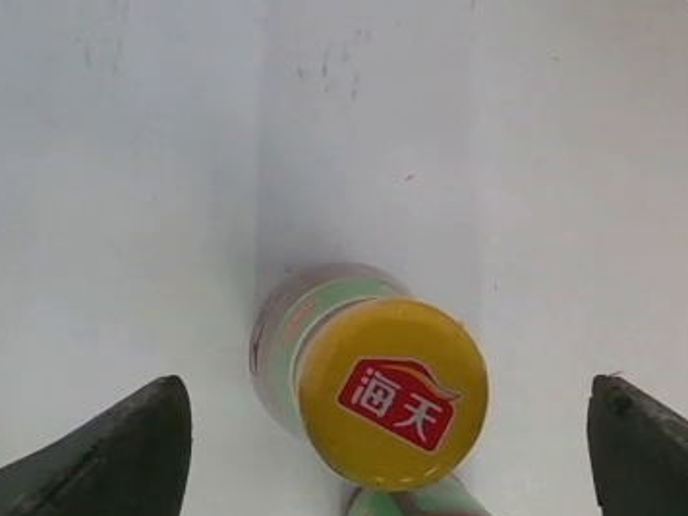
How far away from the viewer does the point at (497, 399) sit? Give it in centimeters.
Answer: 33.3 cm
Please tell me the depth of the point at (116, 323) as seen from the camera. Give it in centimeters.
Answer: 32.2 cm
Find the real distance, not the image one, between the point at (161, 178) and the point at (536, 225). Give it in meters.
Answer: 0.150 m
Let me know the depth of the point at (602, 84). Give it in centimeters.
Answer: 34.4 cm
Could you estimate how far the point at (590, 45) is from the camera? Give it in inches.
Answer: 13.5 in
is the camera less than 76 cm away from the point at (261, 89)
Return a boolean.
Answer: true
